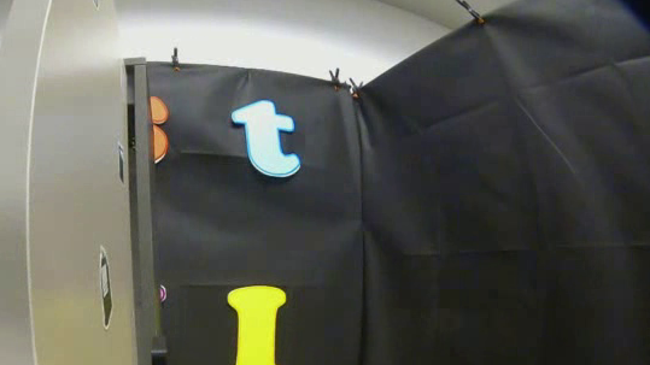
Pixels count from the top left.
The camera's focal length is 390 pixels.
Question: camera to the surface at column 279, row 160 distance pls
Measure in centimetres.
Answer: Maybe 106.1 centimeters.

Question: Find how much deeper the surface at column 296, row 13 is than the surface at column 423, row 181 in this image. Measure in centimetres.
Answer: About 36.9 centimeters.

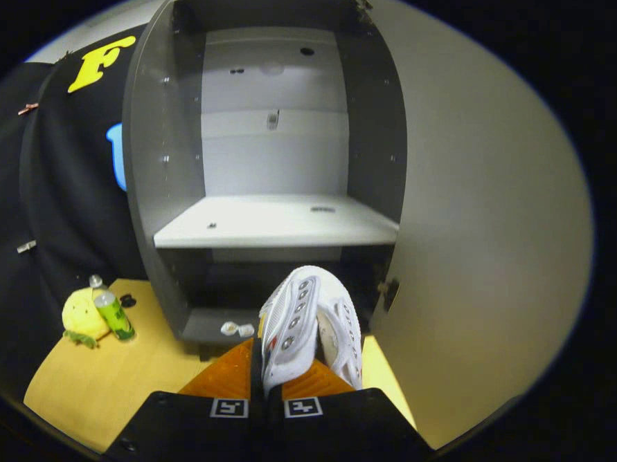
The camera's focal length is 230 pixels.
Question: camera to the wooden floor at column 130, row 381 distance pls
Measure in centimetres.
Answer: Maybe 23.5 centimeters.

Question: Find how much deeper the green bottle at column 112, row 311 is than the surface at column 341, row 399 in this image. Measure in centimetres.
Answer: About 23.1 centimeters.

